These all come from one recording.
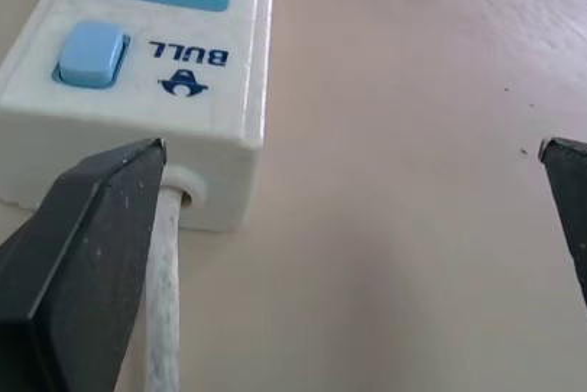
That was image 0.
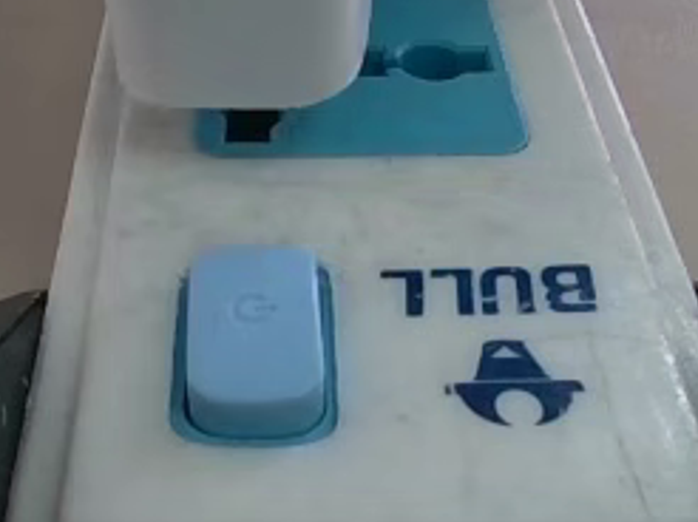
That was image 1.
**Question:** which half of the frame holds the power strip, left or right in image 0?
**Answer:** Left

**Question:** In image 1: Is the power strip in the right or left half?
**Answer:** Right

